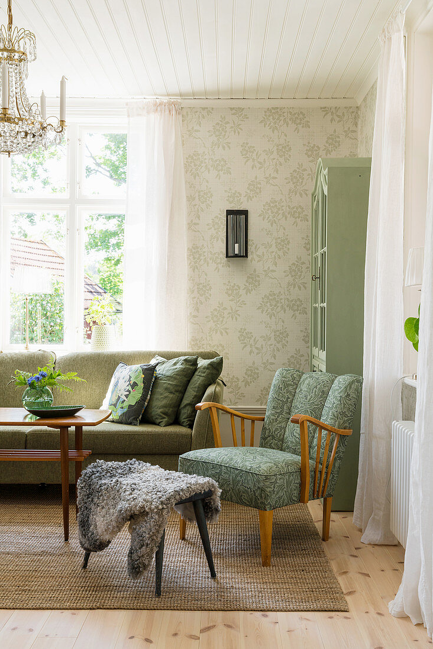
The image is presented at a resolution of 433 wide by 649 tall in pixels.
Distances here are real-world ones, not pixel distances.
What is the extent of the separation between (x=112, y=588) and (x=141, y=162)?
3.08m

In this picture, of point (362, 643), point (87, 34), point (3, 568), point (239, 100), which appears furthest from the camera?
point (239, 100)

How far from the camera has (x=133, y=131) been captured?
14.0 ft

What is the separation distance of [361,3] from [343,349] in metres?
1.89

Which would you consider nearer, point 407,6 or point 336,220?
point 407,6

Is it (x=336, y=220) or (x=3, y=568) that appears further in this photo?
(x=336, y=220)

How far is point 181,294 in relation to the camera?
4215mm

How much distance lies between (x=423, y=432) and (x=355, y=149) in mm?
2919

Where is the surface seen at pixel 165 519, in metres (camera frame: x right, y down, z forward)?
(-0.20, 0.76, 2.15)

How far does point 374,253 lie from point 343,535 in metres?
1.51

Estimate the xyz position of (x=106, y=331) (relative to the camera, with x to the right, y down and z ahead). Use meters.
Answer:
(-0.85, 0.05, 4.26)

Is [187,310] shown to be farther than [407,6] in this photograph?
Yes

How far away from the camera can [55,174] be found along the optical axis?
175 inches

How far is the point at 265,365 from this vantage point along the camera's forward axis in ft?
14.0

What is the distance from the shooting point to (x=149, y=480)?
7.72ft

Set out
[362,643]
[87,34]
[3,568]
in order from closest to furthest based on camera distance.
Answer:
[362,643] → [3,568] → [87,34]

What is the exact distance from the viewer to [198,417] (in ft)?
11.1

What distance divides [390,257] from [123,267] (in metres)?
2.17

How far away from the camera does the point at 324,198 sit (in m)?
3.47

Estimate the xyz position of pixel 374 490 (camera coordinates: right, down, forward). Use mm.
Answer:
(814, 858, 2846)

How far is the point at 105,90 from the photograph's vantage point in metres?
4.16

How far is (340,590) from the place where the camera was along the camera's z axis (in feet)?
7.48

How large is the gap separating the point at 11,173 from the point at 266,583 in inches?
144
